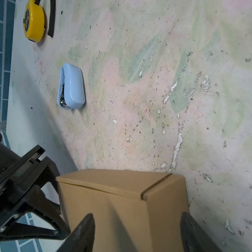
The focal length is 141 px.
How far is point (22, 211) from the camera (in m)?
0.142
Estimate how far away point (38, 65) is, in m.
0.319
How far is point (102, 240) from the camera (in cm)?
13.4
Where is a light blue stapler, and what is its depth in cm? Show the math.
Position in the image: (71, 87)
Edges: (58, 86), (84, 86)
Span in the image = 84 - 58 = 26 px
Physical span ≈ 4.0 cm
Depth = focal length × physical span / span in the image = 141 × 4.0 / 26 = 21.7 cm
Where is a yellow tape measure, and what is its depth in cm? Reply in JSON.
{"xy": [34, 20], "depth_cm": 25.7}
